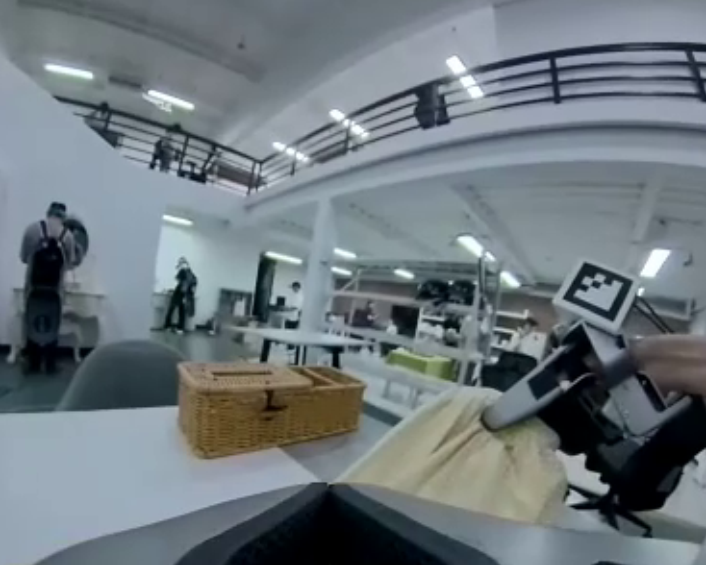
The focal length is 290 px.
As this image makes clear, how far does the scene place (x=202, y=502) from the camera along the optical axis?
22.2 centimetres

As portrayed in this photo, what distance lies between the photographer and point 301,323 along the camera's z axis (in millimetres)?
3820

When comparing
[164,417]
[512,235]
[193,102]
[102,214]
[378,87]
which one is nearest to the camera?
[164,417]

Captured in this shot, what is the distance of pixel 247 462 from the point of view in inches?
12.64

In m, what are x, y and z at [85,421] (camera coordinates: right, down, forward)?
(-0.393, 0.188, 0.291)

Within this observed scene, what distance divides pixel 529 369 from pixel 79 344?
4.27 meters

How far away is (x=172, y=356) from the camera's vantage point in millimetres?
666

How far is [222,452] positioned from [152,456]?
9.2cm

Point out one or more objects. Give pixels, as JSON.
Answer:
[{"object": "pants", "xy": [468, 448]}]

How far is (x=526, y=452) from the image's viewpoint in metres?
0.22

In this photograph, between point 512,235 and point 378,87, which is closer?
point 512,235

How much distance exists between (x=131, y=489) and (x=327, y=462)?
0.26 metres

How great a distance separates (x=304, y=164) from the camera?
5.27 m

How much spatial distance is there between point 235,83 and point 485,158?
6.39m

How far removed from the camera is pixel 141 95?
5.89m

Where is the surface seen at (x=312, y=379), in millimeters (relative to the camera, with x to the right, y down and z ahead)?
(-80, 193, 553)

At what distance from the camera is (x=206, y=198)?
5.18m

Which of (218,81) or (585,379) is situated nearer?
(585,379)
